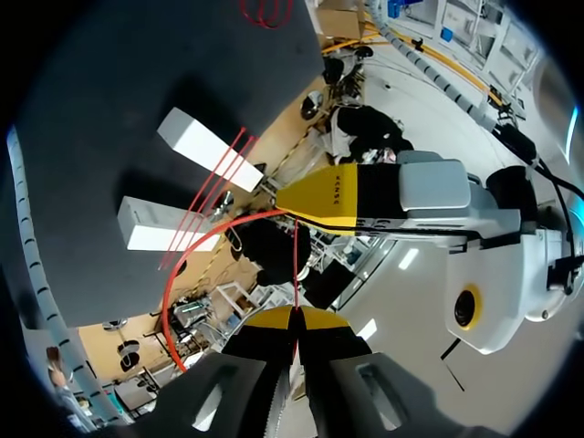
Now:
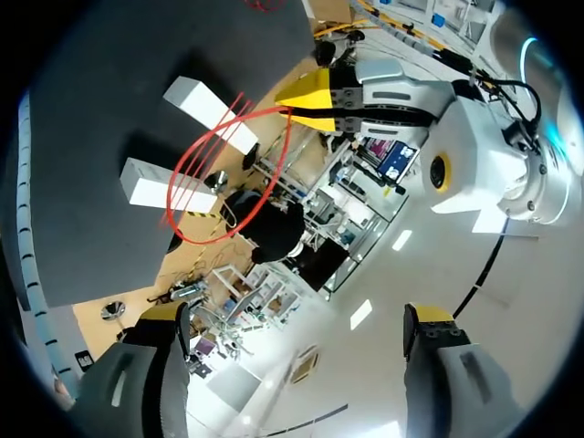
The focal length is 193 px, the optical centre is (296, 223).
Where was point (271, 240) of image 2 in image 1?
[275, 265]
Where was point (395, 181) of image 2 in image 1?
hidden
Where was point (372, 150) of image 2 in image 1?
hidden
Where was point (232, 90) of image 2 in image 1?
[233, 120]
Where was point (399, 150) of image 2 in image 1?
hidden
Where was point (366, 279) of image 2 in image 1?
[371, 298]
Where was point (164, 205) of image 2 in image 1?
[163, 248]
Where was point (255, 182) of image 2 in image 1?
[262, 201]
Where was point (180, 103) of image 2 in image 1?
[174, 143]
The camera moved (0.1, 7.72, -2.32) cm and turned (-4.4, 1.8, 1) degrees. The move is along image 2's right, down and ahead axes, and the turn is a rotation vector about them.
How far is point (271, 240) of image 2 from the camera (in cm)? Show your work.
In image 1: (275, 265)
Lens distortion: small
Corrected for the turn = (275, 265) rotated by (4.4, -1.8, -1) degrees = (270, 250)
Shift in y = 250 - 240 = 10 px
Pixels from centre = 250 - 223 = 27 px
Depth = (focal length · move down - pixels from centre · move ahead) / shift = (193 · 7.72 - 27 · (-2.32)) / 10 = (1489.96 - (-62.64)) / 10 = 1552.6 / 10 = 155.3 cm
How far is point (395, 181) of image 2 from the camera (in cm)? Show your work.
In image 1: hidden, so can't triangulate
Depth by eye ≈ 212.3 cm
